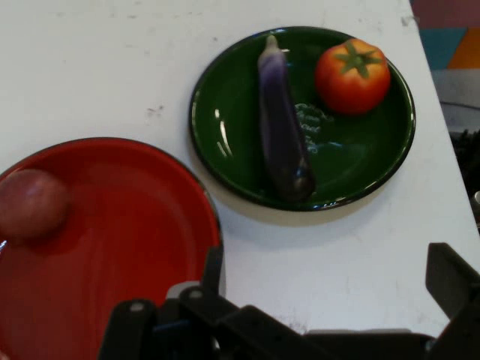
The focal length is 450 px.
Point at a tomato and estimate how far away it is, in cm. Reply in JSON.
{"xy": [352, 75], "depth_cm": 44.0}
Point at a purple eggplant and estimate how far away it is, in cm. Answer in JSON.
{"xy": [281, 124], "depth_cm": 43.0}
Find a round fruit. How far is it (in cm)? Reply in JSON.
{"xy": [30, 203], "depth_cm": 39.8}
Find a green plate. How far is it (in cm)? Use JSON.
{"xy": [226, 127], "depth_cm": 48.8}
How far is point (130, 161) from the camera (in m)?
0.452
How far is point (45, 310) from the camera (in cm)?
40.3
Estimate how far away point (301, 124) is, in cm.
48.6
